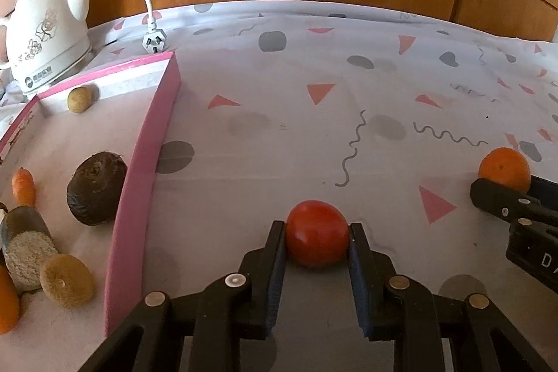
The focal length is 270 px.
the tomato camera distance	10.4 centimetres
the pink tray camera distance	11.6 centimetres
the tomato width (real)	2.6 centimetres
